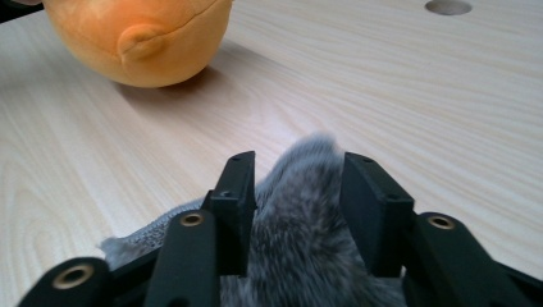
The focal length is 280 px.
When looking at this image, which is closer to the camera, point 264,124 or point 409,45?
point 264,124

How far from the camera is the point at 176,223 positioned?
6.6 centimetres

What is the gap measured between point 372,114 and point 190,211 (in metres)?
0.181

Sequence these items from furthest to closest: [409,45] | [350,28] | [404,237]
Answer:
[350,28] > [409,45] > [404,237]

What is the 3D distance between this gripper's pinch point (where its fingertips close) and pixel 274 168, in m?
0.070

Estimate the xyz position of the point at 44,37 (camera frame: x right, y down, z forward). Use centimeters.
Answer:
(-33.9, -17.3, 41.3)

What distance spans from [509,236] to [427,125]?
0.086 metres

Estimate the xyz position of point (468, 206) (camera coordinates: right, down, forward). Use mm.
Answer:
(111, 30, 155)

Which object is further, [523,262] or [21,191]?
[21,191]

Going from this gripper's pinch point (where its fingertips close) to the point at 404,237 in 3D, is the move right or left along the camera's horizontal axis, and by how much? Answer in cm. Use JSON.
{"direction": "right", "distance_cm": 2.4}

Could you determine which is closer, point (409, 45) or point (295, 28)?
point (409, 45)

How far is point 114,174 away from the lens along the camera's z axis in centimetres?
20.5

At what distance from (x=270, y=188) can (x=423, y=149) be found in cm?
10.9

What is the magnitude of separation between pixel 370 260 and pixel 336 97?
181mm

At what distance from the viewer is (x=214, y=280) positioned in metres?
0.050

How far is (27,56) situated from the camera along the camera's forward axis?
1.218ft

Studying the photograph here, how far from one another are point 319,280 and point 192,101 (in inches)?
8.01

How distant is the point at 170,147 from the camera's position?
0.712ft

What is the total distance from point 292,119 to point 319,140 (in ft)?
0.110

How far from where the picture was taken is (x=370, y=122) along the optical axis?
0.210m

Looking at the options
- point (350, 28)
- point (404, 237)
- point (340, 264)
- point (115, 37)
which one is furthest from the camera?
point (350, 28)

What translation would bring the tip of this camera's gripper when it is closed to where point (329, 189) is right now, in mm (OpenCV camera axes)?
(20, 11, 25)

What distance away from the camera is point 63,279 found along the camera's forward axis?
0.052 meters

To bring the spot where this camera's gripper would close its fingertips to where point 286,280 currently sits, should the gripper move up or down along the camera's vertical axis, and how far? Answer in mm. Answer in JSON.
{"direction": "down", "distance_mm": 40}

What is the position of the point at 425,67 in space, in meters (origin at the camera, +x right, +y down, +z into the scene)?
(0.140, -0.078, 0.250)

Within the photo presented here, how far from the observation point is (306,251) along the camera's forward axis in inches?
4.35

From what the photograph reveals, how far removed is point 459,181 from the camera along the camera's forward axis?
16.7cm
